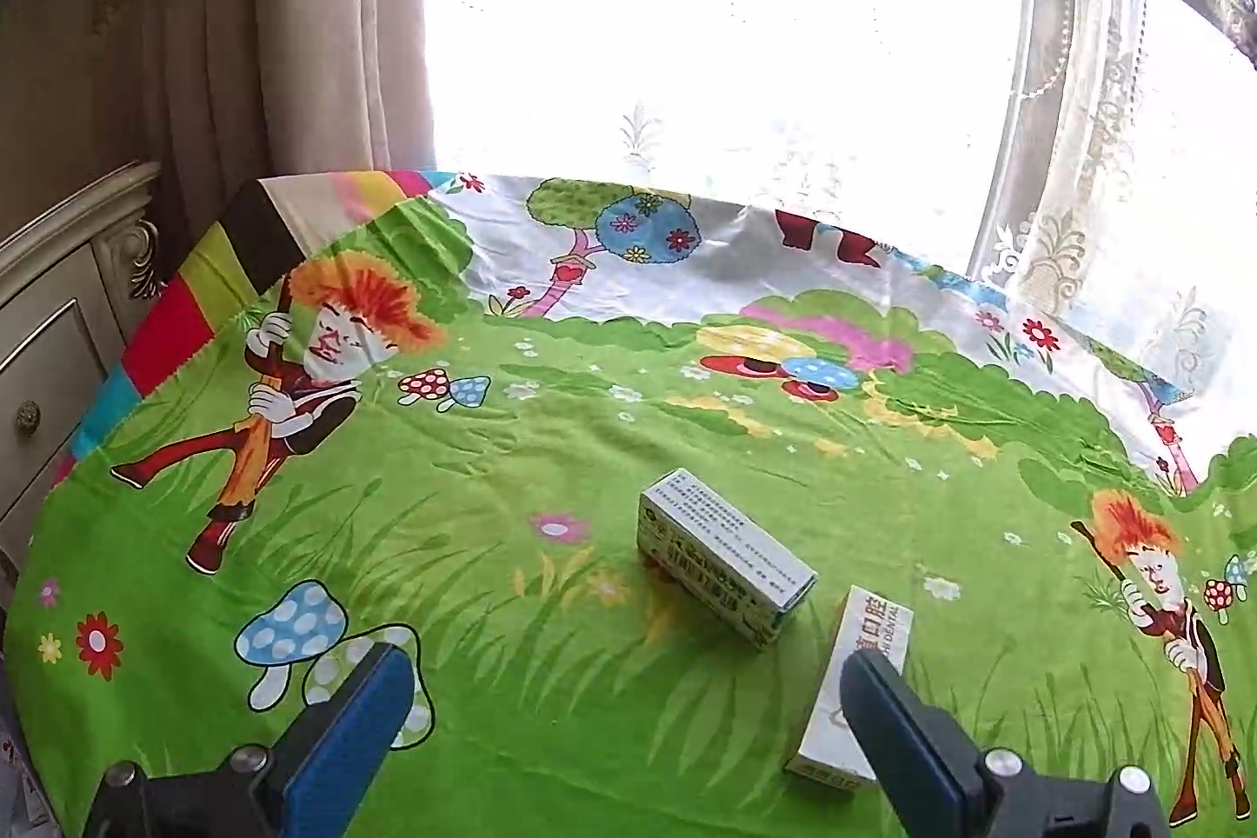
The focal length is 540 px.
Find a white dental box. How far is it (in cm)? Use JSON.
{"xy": [824, 724], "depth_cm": 15.9}
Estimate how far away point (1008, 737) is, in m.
0.163
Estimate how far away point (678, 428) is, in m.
0.295
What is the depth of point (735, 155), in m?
0.440
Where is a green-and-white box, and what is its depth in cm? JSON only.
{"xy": [725, 558], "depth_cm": 18.7}
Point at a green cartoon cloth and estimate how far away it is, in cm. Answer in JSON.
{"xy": [534, 736], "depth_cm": 16.8}
